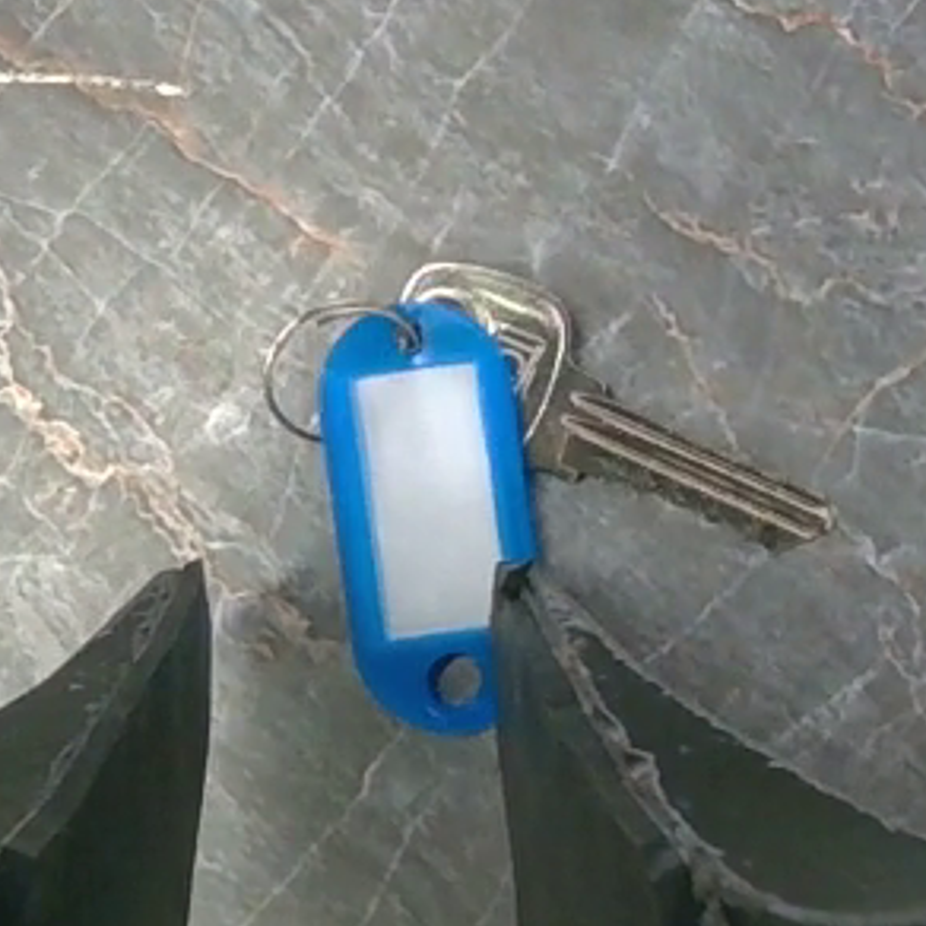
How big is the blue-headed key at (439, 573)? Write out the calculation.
Real span ≈ 4.9 cm
Edges: (404, 305), (461, 732)
Span in the image = √((461 − 404)² + (732 − 305)²) = 431 px
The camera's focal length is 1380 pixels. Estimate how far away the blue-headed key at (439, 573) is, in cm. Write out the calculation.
Depth = focal length × real span ÷ span in the image = 1380 × 4.9 ÷ 431 = 15.7 cm
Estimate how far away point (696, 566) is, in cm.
15.3
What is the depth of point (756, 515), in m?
0.152
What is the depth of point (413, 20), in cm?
16.3
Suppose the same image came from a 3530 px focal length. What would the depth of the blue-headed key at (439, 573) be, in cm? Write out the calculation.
Depth = focal length × real span ÷ span in the image = 3530 × 4.9 ÷ 431 = 40.1 cm
